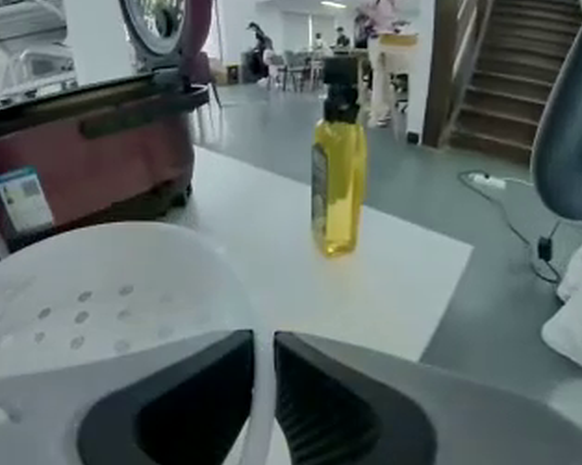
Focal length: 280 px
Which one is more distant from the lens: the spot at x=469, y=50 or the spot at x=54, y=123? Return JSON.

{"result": "spot at x=469, y=50"}

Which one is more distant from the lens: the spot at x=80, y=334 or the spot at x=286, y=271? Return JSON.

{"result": "spot at x=286, y=271"}

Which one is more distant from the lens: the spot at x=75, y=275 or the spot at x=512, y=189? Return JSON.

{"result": "spot at x=512, y=189"}

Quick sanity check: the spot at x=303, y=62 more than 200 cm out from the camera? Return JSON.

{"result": true}

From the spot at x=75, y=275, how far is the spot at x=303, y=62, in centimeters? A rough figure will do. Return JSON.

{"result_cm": 523}

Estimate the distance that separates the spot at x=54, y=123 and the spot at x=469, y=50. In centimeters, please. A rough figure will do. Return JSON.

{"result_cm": 311}

